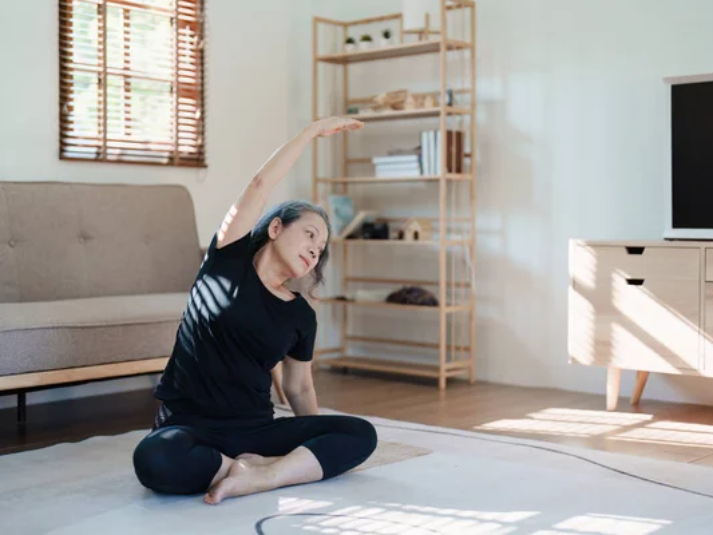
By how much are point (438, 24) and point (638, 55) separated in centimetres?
106

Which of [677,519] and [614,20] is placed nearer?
[677,519]

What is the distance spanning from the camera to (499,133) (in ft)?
16.2

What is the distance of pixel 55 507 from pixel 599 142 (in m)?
2.98

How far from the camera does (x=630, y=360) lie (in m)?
4.02

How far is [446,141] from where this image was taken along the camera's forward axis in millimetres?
4775

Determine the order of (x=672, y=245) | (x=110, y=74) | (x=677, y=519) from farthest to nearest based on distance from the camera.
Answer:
(x=110, y=74)
(x=672, y=245)
(x=677, y=519)

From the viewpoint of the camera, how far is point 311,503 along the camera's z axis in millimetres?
2545

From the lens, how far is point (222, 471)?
8.53 feet

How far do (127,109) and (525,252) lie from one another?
6.55 feet

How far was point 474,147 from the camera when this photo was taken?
4.92 metres

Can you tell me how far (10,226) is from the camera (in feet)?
13.2

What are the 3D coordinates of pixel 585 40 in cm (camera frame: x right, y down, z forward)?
(104, -103, 463)

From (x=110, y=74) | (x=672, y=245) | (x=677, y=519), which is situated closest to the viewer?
(x=677, y=519)

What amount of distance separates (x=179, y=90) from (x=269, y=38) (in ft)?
2.39

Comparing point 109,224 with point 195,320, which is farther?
point 109,224

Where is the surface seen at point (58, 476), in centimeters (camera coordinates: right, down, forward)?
(-85, 59, 290)

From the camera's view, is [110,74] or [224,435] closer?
[224,435]

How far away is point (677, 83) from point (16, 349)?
2665mm

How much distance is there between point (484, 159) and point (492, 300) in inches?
27.2

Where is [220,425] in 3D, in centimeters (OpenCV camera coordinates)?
(-36, 42, 268)

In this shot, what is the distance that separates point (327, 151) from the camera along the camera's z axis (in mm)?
5664

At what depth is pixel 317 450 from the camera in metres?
2.73
